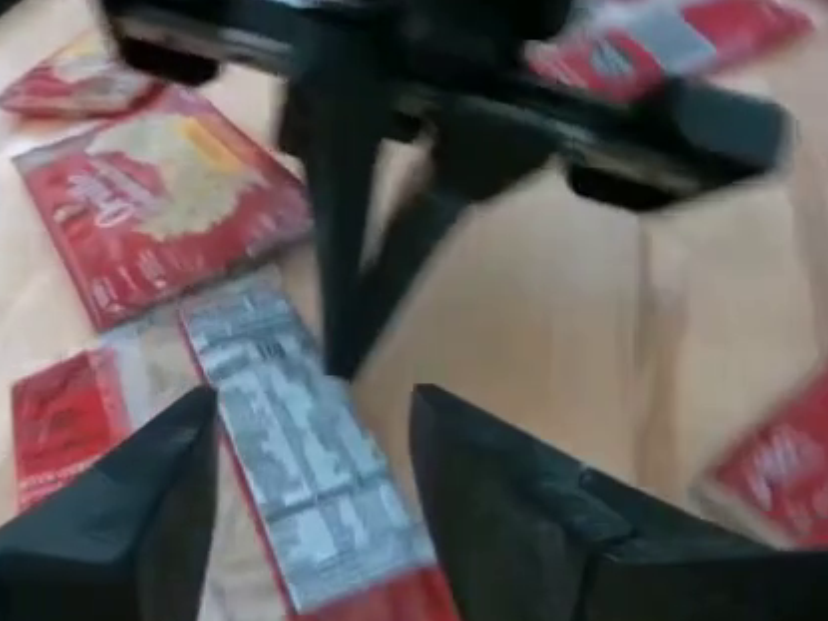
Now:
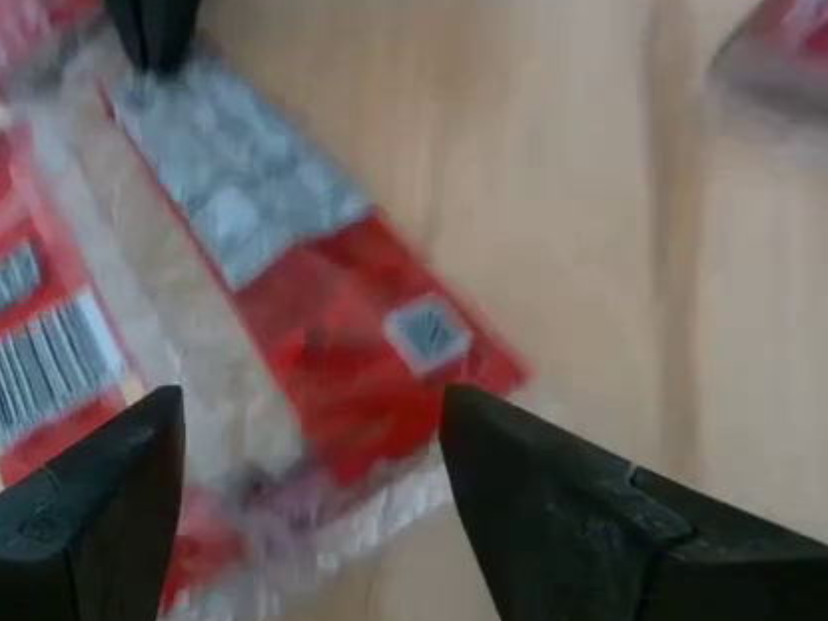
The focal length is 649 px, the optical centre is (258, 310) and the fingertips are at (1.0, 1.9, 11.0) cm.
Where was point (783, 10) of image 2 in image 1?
[745, 462]
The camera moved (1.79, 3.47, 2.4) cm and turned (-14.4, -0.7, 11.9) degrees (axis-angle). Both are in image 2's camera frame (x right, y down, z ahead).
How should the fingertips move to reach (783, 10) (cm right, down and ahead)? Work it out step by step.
Same point in image 1: (745, 462)
Lens distortion: small
Corrected for the turn = (745, 462) rotated by (14.4, 0.7, -11.9) degrees = (758, 194)
Disparity in y = 194 - 10 = 184 px
Pixels from centre = 194 - 310 = -116 px
Depth = (focal length * move down - pixels from centre * move ahead) / disparity = (649 * 3.47 - (-116) * 2.4) / 184 = (2252.03 - (-278.4)) / 184 = 2530.43 / 184 = 13.8 cm
Right of the camera = (x - centre x) * depth / focal length = (783 - 258) * 13.8 / 649 = 11.2 cm
Down from the camera = (y - centre y) * depth / focal length = (10 - 310) * 13.8 / 649 = -6.4 cm
From the fingertips = (right, down, depth) - fingertips = (11.2, -6.4, 13.8) - (1.0, 1.9, 11.0) = (10.2, -8.3, 2.8) cm
Between the fingers? no
